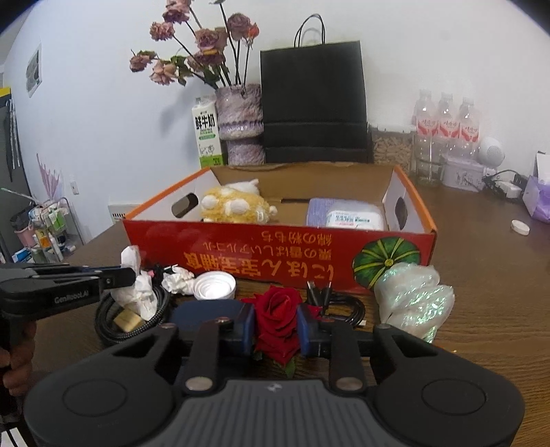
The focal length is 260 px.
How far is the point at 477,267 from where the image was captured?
0.24m

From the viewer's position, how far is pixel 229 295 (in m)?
0.23

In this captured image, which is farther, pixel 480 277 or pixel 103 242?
pixel 103 242

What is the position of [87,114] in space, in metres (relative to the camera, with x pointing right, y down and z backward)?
(-0.953, -0.677, -0.894)

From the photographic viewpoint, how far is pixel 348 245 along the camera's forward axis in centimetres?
20.3

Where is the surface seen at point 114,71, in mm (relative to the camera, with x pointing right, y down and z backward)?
(-687, -755, -730)

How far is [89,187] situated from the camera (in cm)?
115.5

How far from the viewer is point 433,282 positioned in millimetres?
157

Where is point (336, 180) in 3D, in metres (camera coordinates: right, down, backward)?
(0.098, -0.111, -0.398)

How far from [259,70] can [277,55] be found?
0.480 ft

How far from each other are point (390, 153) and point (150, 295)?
55.6 cm

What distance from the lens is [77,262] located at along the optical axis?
0.34 m

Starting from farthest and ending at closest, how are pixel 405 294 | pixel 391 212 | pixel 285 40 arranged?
pixel 285 40, pixel 391 212, pixel 405 294

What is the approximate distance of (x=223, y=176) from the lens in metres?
0.45

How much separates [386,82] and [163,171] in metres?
0.85

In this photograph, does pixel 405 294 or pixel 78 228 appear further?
pixel 78 228

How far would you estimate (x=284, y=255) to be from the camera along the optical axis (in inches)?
8.87

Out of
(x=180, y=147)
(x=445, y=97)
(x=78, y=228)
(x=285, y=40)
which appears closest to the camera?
(x=445, y=97)

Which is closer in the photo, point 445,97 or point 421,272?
point 421,272

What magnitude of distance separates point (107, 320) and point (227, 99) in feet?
1.89

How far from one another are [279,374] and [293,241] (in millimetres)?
107

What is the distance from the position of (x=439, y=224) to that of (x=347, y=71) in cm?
38.3

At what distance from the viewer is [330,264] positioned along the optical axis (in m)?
0.22
